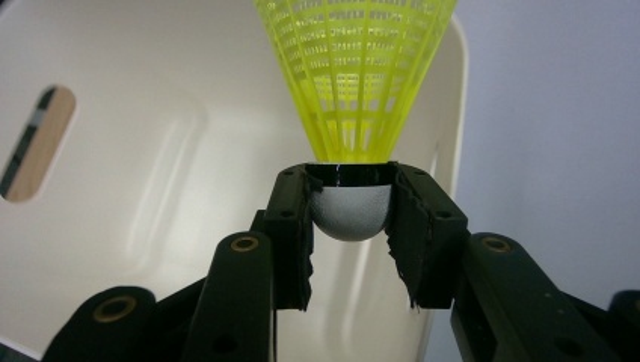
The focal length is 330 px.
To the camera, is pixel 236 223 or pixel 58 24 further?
pixel 236 223

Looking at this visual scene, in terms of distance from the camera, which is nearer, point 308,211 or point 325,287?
point 308,211

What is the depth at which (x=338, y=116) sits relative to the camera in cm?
9.1

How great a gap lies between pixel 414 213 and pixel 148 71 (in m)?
0.260

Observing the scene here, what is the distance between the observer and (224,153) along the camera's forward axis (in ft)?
0.987

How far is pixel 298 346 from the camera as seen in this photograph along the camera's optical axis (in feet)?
0.810

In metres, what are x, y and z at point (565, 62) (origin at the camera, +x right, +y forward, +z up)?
(0.199, 0.264, 0.097)

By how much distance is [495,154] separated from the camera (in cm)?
25.6

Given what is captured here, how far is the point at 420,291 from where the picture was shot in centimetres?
8.0

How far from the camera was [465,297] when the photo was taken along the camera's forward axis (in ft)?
0.236

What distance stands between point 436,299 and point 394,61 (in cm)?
6.1

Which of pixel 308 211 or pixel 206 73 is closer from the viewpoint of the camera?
pixel 308 211

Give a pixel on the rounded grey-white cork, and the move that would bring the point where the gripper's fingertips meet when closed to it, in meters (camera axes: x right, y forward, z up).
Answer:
(350, 211), offset (0.000, -0.015, -0.002)

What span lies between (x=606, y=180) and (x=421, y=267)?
0.243m

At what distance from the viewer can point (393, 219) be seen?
0.103 m

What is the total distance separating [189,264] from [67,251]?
9.2 centimetres

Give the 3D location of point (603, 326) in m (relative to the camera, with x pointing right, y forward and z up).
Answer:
(0.053, 0.061, -0.027)

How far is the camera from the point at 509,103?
0.264m
